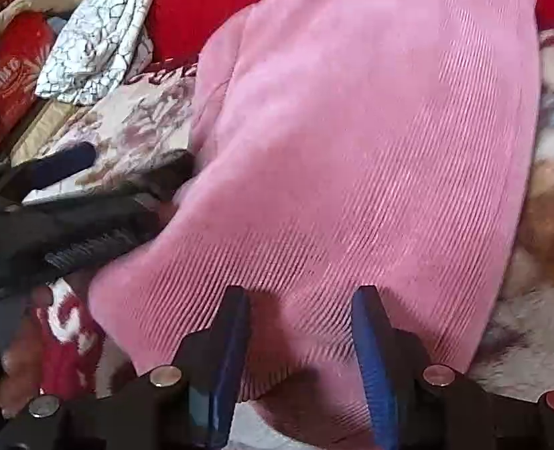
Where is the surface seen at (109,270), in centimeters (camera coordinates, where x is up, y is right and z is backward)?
(-1.8, -6.4, -14.8)

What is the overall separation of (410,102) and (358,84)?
0.02 meters

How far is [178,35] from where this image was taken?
68.7cm

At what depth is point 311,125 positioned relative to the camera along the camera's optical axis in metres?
0.15

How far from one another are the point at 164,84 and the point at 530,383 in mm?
596

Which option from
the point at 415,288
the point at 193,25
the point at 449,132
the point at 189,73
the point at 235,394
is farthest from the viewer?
the point at 193,25

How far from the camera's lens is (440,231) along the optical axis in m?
0.13

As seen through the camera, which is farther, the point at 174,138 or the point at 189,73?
the point at 189,73

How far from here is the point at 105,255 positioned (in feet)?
0.50

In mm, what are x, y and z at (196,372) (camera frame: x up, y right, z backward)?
(-32, -17, -83)

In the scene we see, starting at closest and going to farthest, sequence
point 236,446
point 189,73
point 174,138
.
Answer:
point 236,446, point 174,138, point 189,73

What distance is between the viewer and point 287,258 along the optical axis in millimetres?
128

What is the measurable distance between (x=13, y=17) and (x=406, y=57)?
87.2 centimetres

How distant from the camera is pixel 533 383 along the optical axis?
114 millimetres

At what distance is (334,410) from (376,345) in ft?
0.11

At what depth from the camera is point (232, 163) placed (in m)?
0.15

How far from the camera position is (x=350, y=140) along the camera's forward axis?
0.14m

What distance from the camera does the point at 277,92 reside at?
16.7 centimetres

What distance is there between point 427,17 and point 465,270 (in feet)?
0.41

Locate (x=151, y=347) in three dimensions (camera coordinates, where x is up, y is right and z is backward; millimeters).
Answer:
(-40, -41, -125)

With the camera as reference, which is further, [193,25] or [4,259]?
[193,25]

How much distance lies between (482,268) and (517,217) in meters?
0.03
